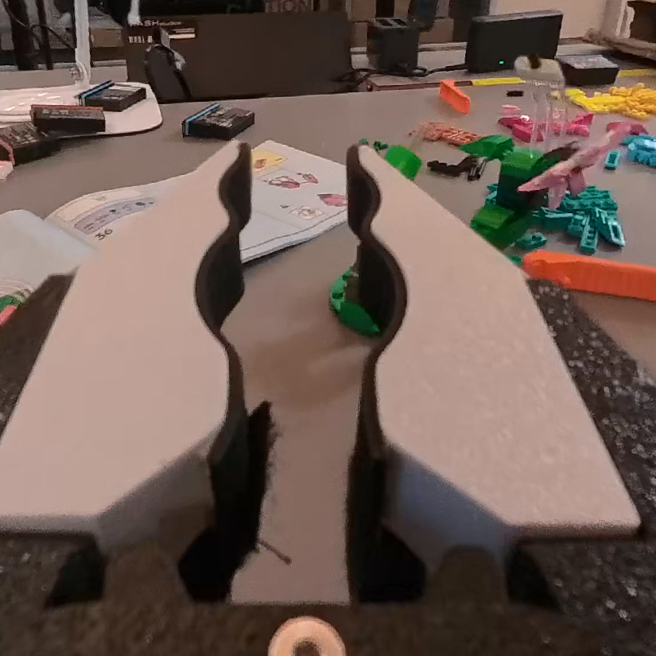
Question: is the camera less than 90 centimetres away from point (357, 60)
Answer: yes

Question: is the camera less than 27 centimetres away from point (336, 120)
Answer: no

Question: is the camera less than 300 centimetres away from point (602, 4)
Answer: no

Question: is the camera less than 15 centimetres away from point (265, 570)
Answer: no

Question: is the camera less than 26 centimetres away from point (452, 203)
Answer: no

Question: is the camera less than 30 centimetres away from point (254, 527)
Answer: yes

